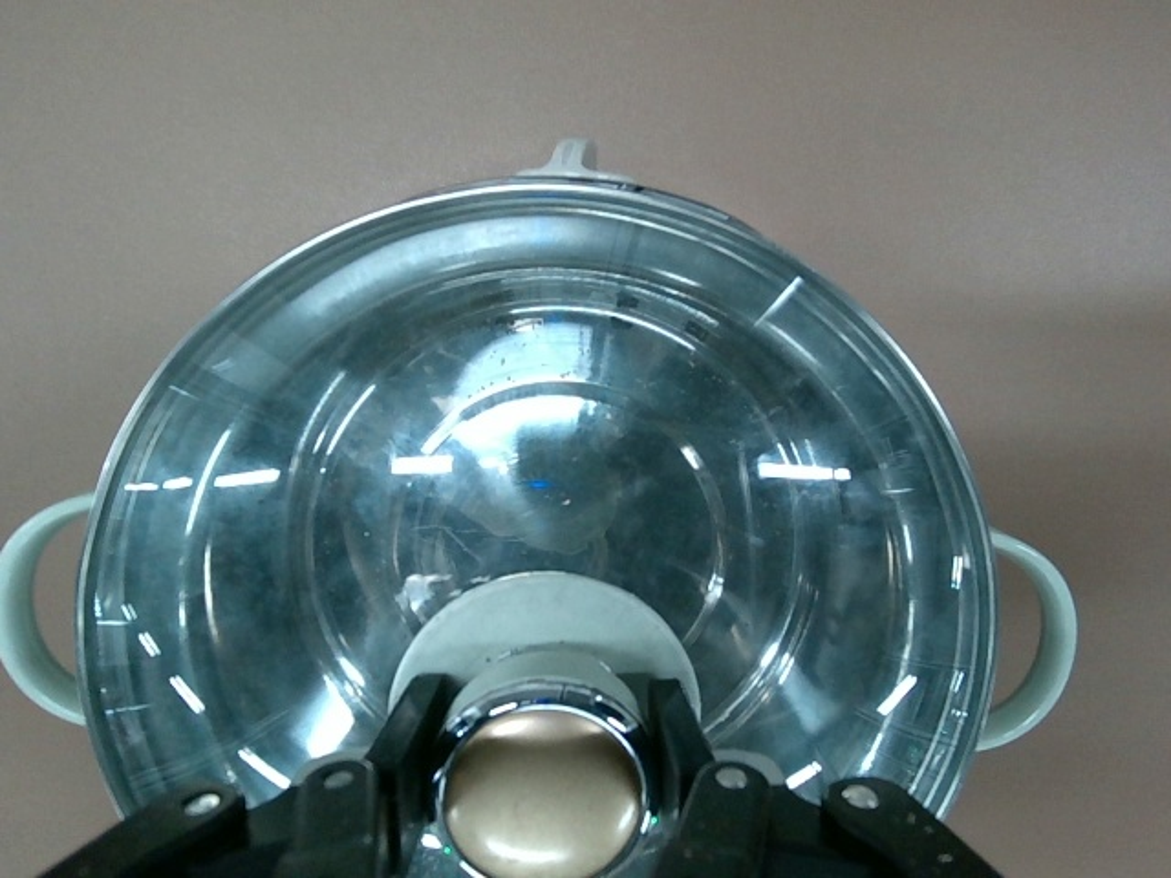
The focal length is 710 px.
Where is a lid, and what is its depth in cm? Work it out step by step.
Pixel: (489, 383)
Endpoints: (99, 492), (974, 492)
Span in the image = 974 - 99 = 875 px
Actual span ≈ 20.5 cm
Distance = focal length · actual span / span in the image = 710 · 20.5 / 875 = 16.6 cm
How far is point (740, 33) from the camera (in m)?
0.29
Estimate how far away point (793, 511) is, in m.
0.19
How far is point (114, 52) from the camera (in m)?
0.28
